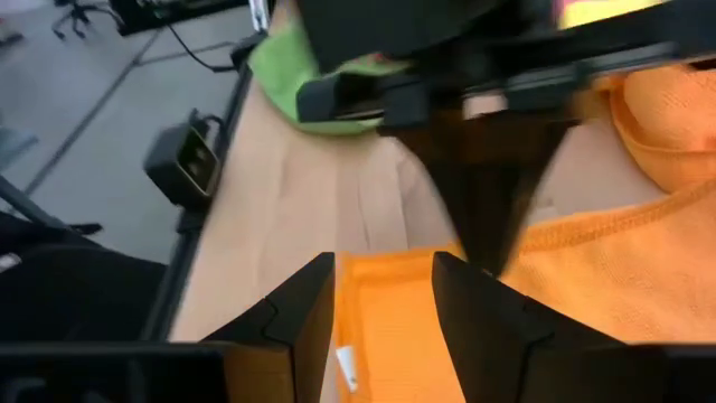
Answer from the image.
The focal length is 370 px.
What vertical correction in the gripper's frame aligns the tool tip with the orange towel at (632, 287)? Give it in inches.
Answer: down by 1.9
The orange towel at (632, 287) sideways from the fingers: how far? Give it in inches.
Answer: right by 5.1
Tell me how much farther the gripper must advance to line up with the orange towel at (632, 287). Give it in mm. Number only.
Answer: 61
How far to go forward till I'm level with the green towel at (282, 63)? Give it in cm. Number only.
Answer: 30.8
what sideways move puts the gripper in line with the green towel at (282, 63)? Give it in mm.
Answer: left by 87
